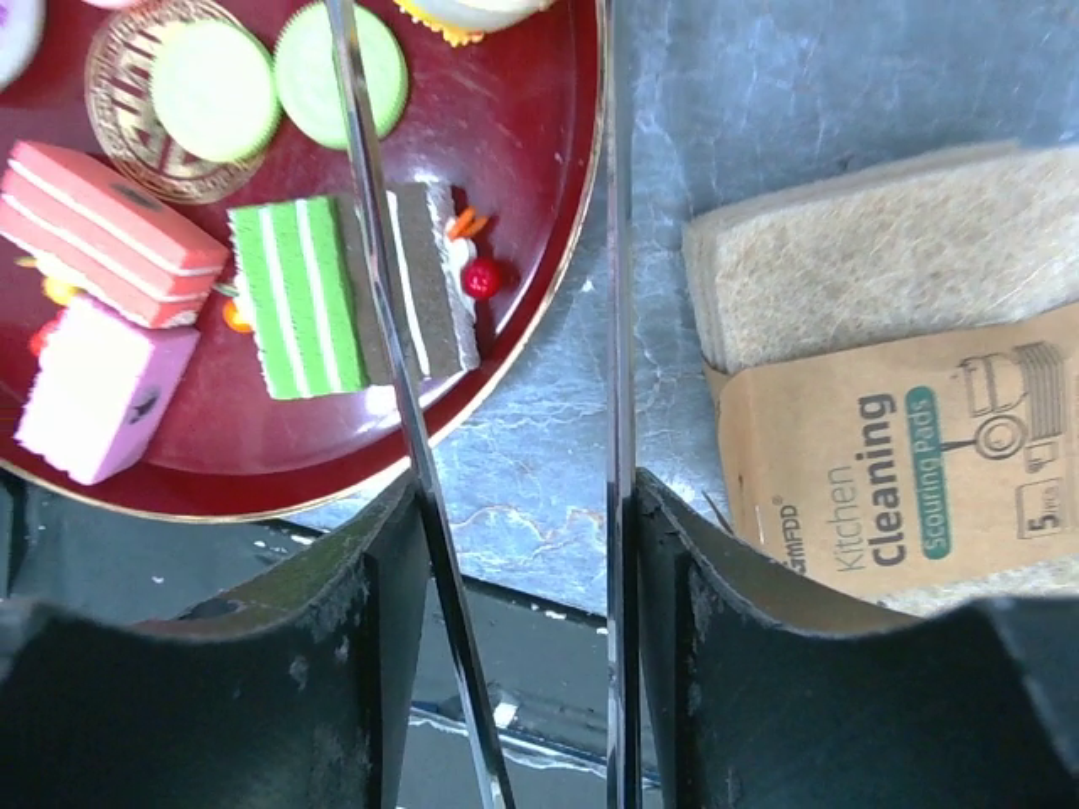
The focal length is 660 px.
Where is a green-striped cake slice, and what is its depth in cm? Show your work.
Position in the image: (294, 282)
Opposite edges: (281, 205), (313, 394)
Size in the image = √((313 - 281)² + (394 - 205)²) = 192 px
True size ≈ 6.2 cm
Depth = focal length · true size / size in the image = 660 · 6.2 / 192 = 21.3 cm
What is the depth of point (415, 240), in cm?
21.0
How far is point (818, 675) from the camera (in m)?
0.051
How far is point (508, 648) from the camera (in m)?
0.271
